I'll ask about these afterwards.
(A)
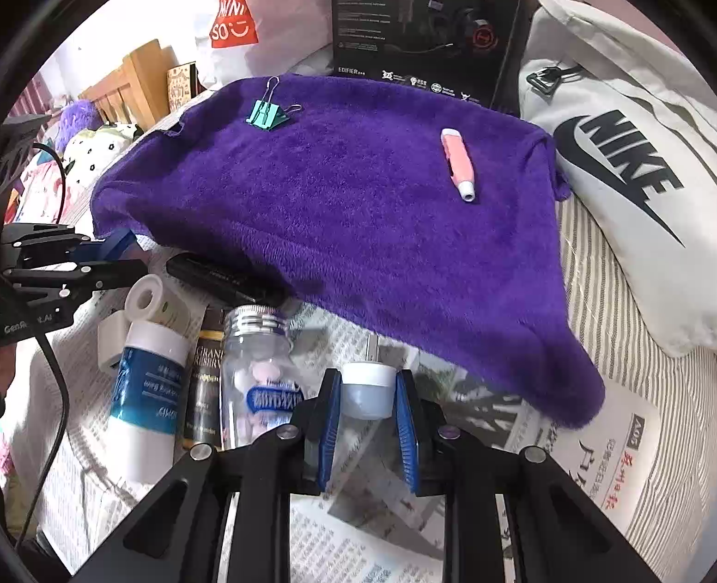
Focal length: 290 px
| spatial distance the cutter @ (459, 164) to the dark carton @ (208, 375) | 0.21 metres |
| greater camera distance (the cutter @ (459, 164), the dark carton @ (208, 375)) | the cutter |
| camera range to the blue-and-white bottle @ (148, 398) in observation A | 0.09 metres |
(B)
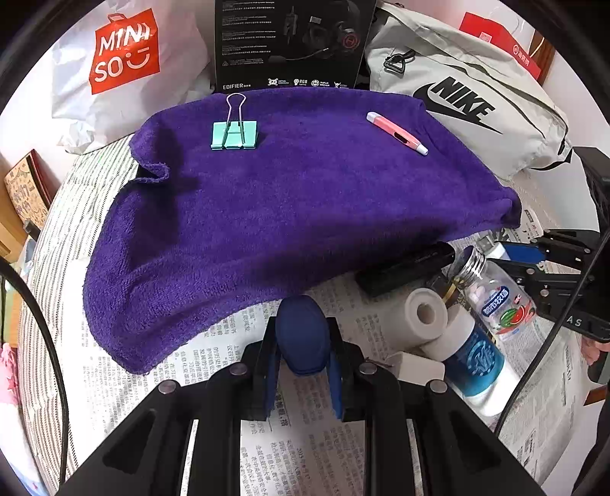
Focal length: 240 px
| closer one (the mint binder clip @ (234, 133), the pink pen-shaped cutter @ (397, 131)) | the mint binder clip |
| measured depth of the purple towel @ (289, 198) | 0.17 metres |
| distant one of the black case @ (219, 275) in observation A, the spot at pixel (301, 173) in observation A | the spot at pixel (301, 173) in observation A |
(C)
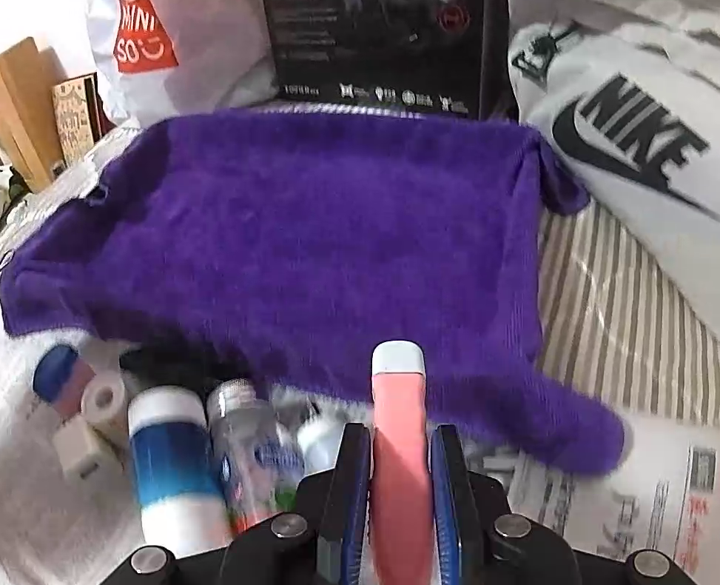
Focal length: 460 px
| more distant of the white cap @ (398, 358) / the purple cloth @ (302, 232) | the purple cloth |
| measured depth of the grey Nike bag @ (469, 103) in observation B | 0.21 metres |
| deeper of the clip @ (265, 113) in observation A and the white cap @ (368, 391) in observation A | the clip |
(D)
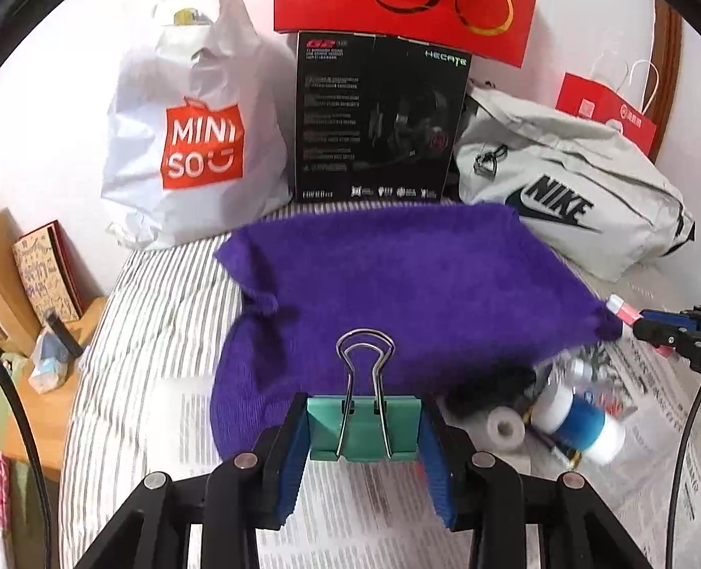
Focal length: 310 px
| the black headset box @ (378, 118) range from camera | 0.35 metres |
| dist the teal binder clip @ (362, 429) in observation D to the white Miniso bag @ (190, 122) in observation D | 0.30 metres |
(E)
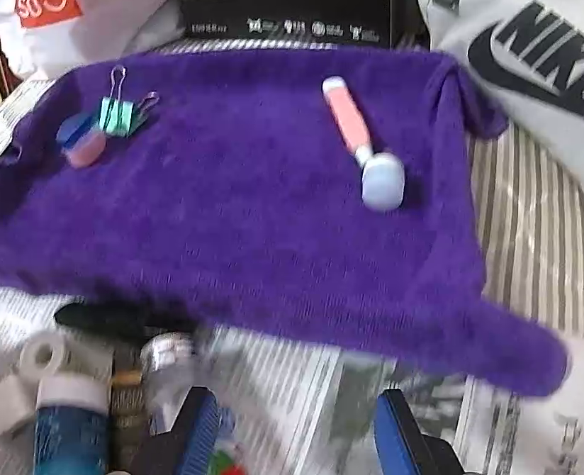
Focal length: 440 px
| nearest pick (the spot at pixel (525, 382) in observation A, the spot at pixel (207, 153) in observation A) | the spot at pixel (525, 382) in observation A |
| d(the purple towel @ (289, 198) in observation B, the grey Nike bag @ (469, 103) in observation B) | 0.31 metres |
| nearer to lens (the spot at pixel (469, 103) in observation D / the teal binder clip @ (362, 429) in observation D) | the teal binder clip @ (362, 429) in observation D |
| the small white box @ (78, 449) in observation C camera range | 0.18 metres |
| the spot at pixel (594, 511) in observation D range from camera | 0.04 metres |
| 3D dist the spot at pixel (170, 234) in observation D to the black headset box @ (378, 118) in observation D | 0.28 metres |
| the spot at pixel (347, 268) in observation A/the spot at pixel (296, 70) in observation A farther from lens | the spot at pixel (296, 70) in observation A |
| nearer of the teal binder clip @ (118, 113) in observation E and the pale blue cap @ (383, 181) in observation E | the pale blue cap |
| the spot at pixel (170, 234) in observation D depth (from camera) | 0.32 metres |
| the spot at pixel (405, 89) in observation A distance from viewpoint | 0.21 metres |
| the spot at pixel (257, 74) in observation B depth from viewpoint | 0.24 metres |
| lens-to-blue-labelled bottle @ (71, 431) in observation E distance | 0.15 metres |
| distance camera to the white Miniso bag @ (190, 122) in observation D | 0.24 metres |
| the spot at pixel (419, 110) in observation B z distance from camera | 0.24 metres |
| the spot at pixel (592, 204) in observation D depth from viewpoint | 0.31 metres |
